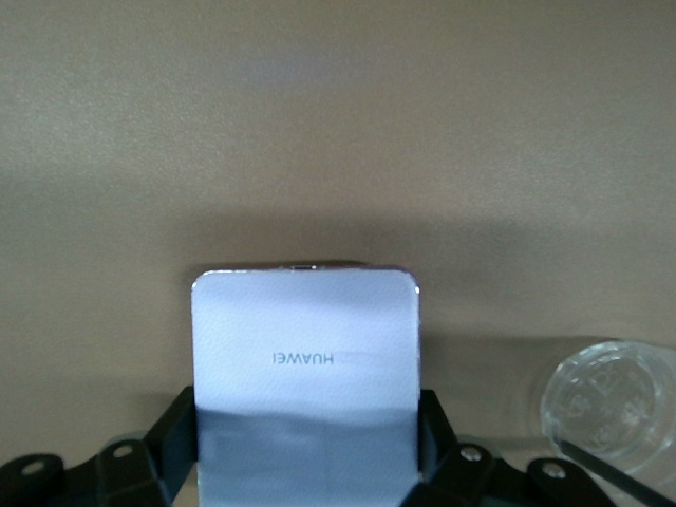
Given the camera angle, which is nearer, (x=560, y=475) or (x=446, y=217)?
(x=560, y=475)

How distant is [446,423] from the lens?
125mm

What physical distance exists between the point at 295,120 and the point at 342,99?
18 mm

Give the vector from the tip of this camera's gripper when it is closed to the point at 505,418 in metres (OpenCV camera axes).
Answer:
(0.079, 0.008, 0.005)

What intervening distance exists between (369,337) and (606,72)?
13.4 cm

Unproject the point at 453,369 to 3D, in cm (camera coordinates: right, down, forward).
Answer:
(4.5, 4.6, 16.3)

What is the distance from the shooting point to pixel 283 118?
0.142 meters

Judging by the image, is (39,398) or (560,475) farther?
(39,398)

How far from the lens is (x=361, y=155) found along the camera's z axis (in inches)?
5.80

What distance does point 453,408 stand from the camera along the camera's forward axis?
6.51 inches

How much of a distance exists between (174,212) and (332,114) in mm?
65

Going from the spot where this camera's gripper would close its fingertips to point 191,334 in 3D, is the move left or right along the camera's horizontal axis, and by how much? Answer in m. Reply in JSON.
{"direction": "left", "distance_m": 0.044}

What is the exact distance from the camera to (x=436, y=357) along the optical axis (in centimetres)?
16.1

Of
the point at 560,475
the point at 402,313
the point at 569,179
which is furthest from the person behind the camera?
the point at 569,179

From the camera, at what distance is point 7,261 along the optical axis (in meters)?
0.138

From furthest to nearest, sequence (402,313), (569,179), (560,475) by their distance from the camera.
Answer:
(569,179)
(402,313)
(560,475)

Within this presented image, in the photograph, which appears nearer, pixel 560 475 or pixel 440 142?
pixel 560 475

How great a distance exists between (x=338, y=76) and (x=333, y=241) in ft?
0.190

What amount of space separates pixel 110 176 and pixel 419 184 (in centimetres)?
10.9

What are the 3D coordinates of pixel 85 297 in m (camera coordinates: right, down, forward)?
(-0.090, 0.015, 0.143)

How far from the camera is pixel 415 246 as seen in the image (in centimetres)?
15.4

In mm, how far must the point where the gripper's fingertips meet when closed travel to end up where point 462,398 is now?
60

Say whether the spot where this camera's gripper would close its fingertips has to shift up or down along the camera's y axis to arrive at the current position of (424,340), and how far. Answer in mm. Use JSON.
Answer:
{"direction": "up", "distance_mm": 26}

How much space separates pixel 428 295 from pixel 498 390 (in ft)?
0.168

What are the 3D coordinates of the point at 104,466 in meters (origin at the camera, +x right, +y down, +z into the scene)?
(-0.060, 0.054, 0.103)

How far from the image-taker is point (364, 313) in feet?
0.443

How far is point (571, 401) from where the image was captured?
17.1cm
